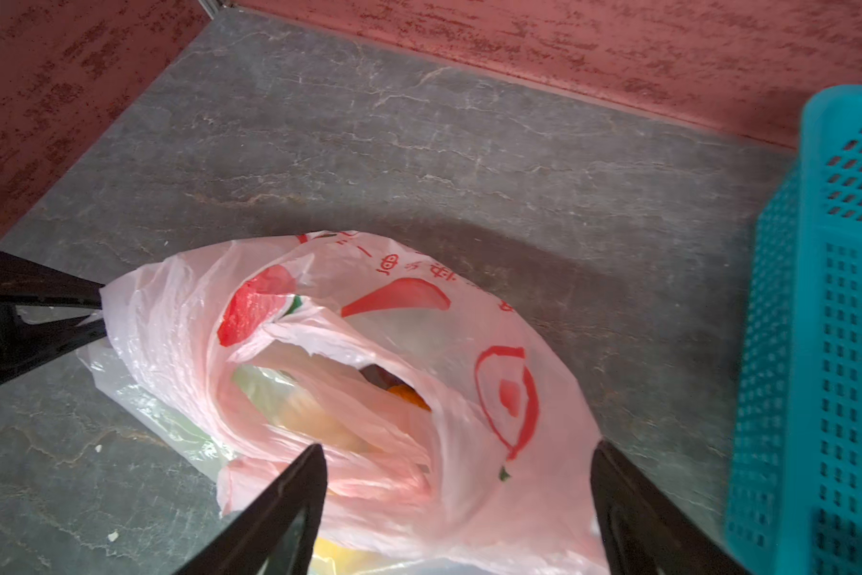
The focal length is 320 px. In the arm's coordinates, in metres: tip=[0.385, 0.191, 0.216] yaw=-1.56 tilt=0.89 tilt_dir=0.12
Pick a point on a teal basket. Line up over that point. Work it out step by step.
Teal basket: pixel (822, 513)
Where the gripper would land: (481, 442)
Error right in the picture ≈ 0.170 m
Error up in the picture ≈ -0.027 m
Picture right, in the arm's axes = (cos(yaw), sin(yaw)) = (cos(-1.56), sin(-1.56)) = (0.011, -1.000)
Picture up, in the arm's axes = (-sin(yaw), cos(yaw)) = (1.000, 0.011)
Move = error right · picture right + error up · picture up = 0.170 · (0.011, -1.000) + (-0.027) · (1.000, 0.011) = (-0.025, -0.170) m
Goal = tip + move = (0.385, 0.191) + (-0.025, -0.170) = (0.360, 0.021) m
Length of the move = √((-0.025)² + (-0.170)²) = 0.172 m
Lined up already (within 0.02 m)? 0.172 ≥ 0.02, so no
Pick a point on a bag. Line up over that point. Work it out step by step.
Bag: pixel (250, 330)
Where the gripper would land: (481, 442)
Error right in the picture ≈ -0.114 m
Error up in the picture ≈ 0.054 m
Picture right, in the arm's axes = (cos(yaw), sin(yaw)) = (cos(-1.56), sin(-1.56)) = (0.011, -1.000)
Picture up, in the arm's axes = (-sin(yaw), cos(yaw)) = (1.000, 0.011)
Move = error right · picture right + error up · picture up = -0.114 · (0.011, -1.000) + 0.054 · (1.000, 0.011) = (0.053, 0.115) m
Goal = tip + move = (0.385, 0.191) + (0.053, 0.115) = (0.438, 0.306) m
Length of the move = √(0.053² + 0.115²) = 0.127 m
Lined up already (within 0.02 m)? 0.127 ≥ 0.02, so no
